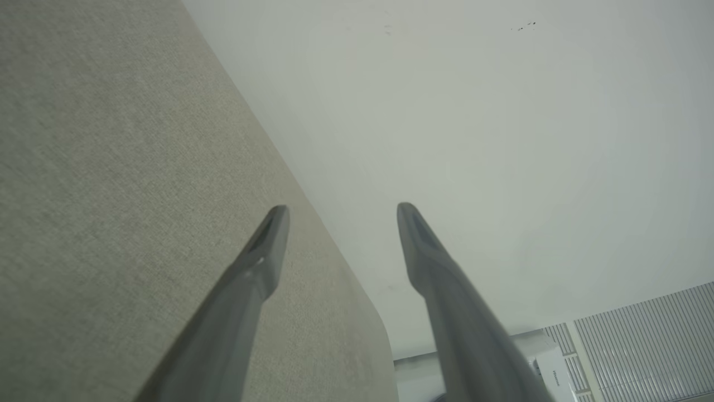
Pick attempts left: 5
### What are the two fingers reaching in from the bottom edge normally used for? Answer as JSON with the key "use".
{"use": "gripping and holding objects"}

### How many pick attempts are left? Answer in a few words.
5 pick attempts

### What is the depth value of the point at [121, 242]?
162 mm

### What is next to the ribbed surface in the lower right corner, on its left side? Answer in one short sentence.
A white boxy object is next to the ribbed surface, on its left.

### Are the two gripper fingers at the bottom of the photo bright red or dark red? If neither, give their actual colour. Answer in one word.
Grey

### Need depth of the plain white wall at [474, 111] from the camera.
620 mm

